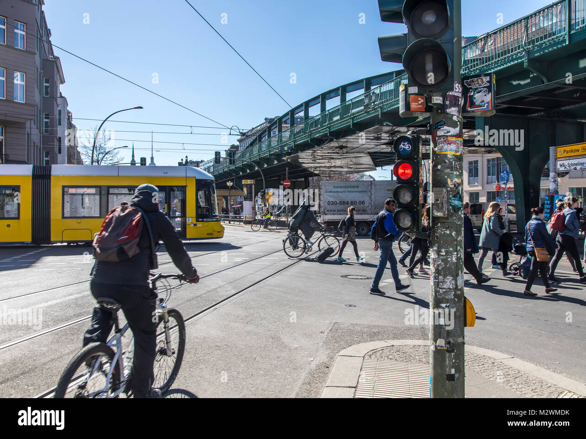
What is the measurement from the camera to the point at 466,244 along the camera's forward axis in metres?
8.88

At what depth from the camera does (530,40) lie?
42.5 feet

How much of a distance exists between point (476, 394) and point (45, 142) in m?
54.9

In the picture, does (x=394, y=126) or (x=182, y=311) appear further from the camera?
(x=394, y=126)

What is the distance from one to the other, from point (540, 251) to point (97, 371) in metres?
7.70

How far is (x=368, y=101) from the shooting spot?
67.7 ft

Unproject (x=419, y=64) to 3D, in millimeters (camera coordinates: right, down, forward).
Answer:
(967, -1191, 3166)

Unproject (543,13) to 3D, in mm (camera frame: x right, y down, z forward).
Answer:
(7615, -6268, 12573)

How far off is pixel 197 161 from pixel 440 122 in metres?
79.5

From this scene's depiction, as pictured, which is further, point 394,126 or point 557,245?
point 394,126

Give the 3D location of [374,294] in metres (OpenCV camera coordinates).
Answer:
(1.58, 1.45, 8.01)

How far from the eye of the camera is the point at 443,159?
3189 mm

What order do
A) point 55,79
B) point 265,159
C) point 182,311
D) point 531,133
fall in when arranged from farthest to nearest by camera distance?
point 55,79
point 265,159
point 531,133
point 182,311

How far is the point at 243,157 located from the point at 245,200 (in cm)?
442

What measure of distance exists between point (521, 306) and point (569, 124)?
44.8 ft

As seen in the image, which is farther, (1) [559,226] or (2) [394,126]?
(2) [394,126]

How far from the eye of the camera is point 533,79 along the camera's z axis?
1364cm

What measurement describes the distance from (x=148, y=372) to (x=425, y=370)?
258 cm

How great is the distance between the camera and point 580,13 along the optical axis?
1149cm

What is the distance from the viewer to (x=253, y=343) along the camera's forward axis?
504cm

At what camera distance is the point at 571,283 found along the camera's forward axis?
9084 millimetres

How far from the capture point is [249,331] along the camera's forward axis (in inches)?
218
